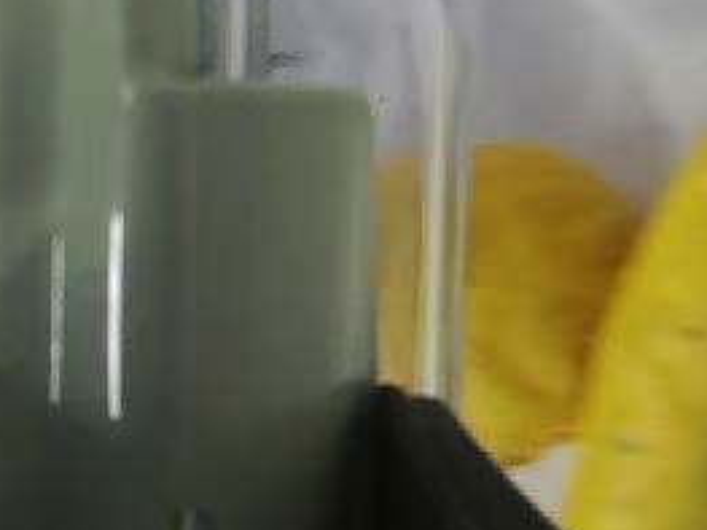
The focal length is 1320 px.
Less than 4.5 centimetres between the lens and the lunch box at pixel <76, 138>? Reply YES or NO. NO.
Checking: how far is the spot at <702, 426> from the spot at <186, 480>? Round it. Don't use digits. Eighteen centimetres.
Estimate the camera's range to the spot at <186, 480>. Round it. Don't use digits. Ten centimetres.
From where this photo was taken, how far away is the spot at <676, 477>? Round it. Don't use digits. Twenty-seven centimetres.
